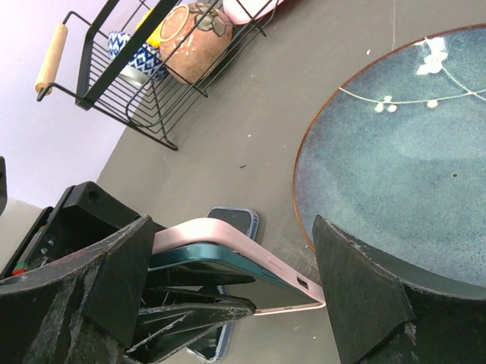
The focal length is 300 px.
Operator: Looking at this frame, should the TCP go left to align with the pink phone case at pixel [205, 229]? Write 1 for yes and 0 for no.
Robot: 1
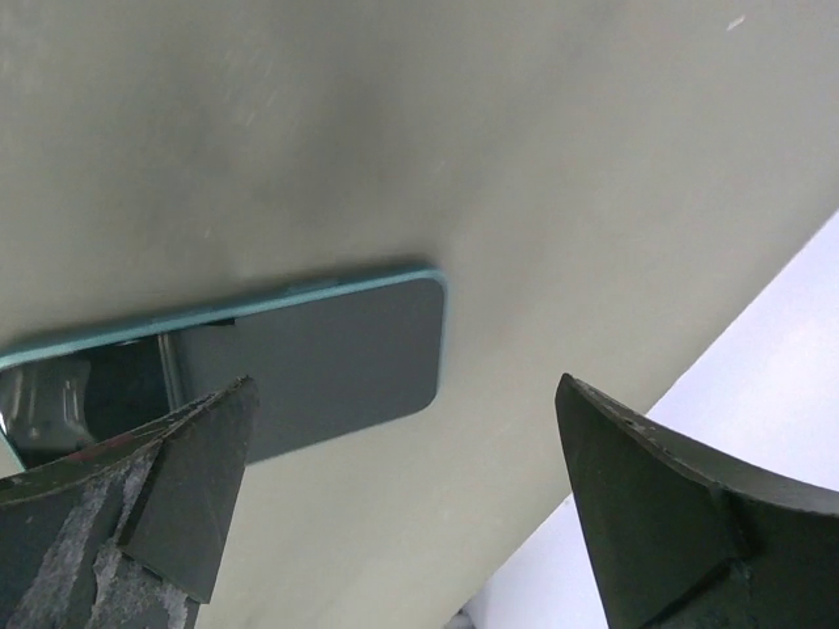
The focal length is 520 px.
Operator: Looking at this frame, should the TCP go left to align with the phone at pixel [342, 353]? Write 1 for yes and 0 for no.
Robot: 1
